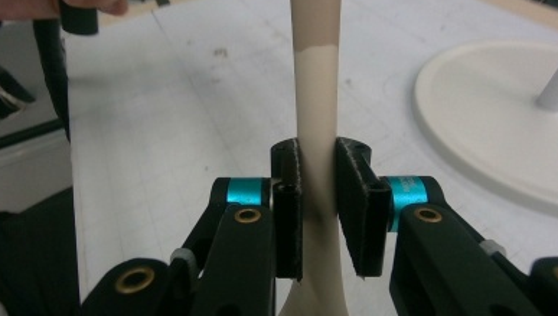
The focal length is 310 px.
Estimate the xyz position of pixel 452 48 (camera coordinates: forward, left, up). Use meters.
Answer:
(0.313, -0.177, 0.112)

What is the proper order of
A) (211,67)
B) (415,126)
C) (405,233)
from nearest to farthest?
(405,233)
(415,126)
(211,67)

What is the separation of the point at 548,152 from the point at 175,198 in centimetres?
27.1

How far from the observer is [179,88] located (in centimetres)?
32.8

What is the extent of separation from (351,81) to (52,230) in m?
0.35

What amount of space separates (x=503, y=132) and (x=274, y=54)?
236mm

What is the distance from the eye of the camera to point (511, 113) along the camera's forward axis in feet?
0.81

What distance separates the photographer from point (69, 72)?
1.216ft

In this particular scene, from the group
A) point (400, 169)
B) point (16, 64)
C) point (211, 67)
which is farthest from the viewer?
point (16, 64)

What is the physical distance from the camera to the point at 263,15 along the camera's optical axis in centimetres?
42.6

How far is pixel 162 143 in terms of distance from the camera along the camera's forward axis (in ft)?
0.90

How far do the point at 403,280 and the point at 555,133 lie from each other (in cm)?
24.2

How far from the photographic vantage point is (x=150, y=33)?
1.374ft

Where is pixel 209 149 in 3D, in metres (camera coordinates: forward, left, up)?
(0.266, 0.058, 0.007)

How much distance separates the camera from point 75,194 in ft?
0.81

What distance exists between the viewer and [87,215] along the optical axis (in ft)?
0.76

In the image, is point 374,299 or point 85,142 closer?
point 374,299

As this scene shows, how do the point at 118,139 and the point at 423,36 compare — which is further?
the point at 423,36

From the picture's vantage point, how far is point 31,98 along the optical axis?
4.944 ft

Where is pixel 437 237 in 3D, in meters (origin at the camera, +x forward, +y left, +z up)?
(0.060, -0.031, -0.015)

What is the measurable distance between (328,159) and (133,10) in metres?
0.51

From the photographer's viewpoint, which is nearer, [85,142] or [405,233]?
[405,233]

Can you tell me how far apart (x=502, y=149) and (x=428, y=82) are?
0.09m
